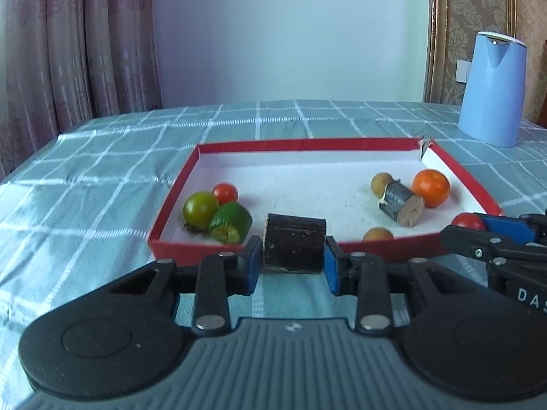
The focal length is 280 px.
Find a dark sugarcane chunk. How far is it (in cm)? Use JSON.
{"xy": [293, 242], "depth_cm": 13.8}
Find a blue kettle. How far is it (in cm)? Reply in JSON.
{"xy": [494, 94], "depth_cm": 43.9}
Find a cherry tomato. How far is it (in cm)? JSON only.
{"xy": [467, 220], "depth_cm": 16.4}
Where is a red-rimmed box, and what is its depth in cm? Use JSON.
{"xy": [296, 177], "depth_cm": 33.4}
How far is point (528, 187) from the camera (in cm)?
31.4
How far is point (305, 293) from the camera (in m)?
0.19
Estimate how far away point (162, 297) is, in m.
0.07
